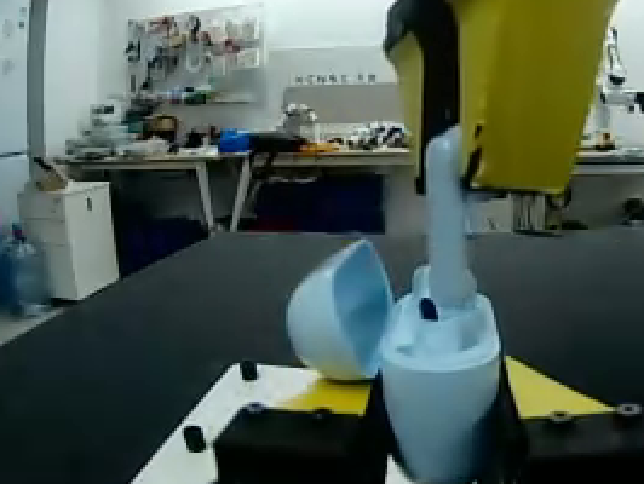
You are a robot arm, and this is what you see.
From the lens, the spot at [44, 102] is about 3.14 m away.
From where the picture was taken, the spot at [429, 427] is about 0.09 m away.
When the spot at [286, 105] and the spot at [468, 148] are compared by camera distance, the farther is the spot at [286, 105].
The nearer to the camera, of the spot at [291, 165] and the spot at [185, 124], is the spot at [291, 165].
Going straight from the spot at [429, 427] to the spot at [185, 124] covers 3.64 m.
